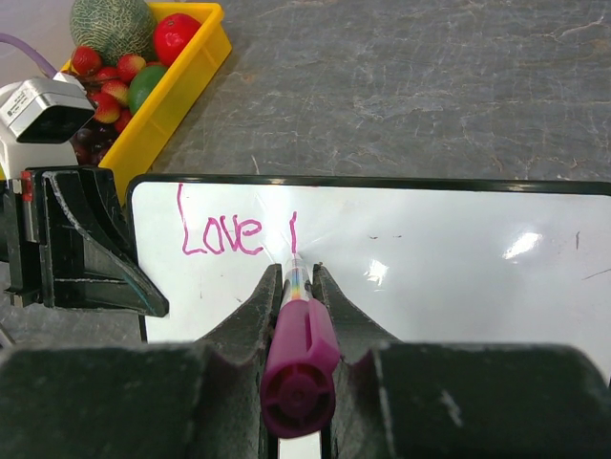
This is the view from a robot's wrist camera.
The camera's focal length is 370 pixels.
Is the point at (95, 384) or is the magenta pen at (298, 355) the farther one from the camera?
(a) the point at (95, 384) (b) the magenta pen at (298, 355)
(b)

Okay, the point at (200, 326) versus the point at (368, 47): which one's closer to the camera?
(a) the point at (368, 47) (b) the point at (200, 326)
(b)

If I'm looking through this camera, how far away is the point at (281, 249)?
(a) 22.7 cm (b) 48.0 cm
(a)

Give me the direct distance from the point at (281, 249) to the magenta pen at (298, 355).
(a) 15.6 cm (b) 25.0 cm
(a)

So how much further back is the point at (474, 72) than the point at (269, 427), then?
(a) 54.9 cm (b) 31.1 cm
(b)

